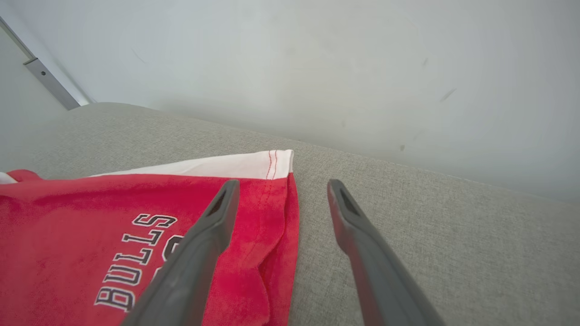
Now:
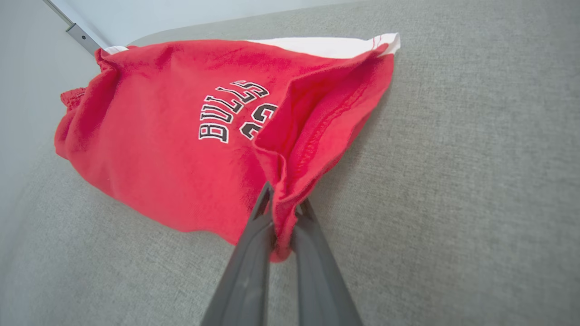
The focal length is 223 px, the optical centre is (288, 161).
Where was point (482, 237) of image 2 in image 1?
out of view
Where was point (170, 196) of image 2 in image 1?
out of view
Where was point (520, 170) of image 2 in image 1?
out of view
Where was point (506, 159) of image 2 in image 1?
out of view
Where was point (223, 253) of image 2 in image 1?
out of view
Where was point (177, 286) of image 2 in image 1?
out of view
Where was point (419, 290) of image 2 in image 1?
out of view
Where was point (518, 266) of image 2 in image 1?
out of view
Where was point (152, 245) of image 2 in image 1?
out of view
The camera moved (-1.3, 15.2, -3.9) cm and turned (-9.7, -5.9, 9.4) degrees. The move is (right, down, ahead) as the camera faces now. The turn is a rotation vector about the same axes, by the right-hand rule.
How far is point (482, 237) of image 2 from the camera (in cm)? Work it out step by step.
In image 1: out of view, so can't triangulate
Depth by eye ~ 8.7 cm
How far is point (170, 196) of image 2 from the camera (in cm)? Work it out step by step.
In image 1: out of view, so can't triangulate
Depth by eye ~ 13.5 cm
